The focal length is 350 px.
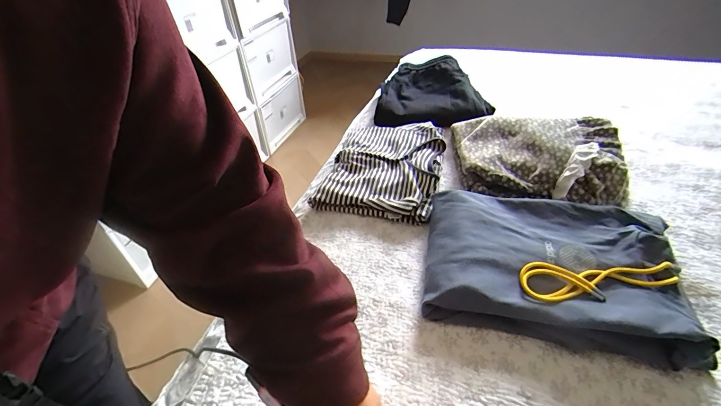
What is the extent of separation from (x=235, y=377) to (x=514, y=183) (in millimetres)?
509

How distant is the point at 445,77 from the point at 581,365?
2.429 feet

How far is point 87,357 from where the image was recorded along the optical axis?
400 millimetres

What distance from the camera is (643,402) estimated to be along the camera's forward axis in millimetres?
379

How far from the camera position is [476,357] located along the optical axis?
0.421 m

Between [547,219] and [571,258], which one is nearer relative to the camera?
[571,258]

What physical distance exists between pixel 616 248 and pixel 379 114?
0.561 metres

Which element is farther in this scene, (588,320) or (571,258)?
(571,258)

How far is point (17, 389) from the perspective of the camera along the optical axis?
27.7cm

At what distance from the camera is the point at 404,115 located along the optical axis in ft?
2.733

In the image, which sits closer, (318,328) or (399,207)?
(318,328)

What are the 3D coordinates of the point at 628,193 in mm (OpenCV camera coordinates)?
(469, -16, 615)

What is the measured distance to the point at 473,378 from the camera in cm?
40.1

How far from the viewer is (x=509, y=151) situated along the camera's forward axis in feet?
2.143

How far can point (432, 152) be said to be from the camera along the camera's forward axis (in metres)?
0.710

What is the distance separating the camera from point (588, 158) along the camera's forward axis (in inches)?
23.24

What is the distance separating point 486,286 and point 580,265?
5.55 inches

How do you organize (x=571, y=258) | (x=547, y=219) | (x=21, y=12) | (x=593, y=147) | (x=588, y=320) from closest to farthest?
1. (x=21, y=12)
2. (x=588, y=320)
3. (x=571, y=258)
4. (x=547, y=219)
5. (x=593, y=147)

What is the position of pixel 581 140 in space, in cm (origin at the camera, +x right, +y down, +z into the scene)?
(42.1, -12.0, 67.3)

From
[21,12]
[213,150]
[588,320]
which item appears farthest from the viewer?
[588,320]

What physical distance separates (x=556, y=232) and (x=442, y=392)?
290 mm

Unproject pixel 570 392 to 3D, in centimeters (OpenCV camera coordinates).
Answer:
(23.4, 21.2, 39.3)
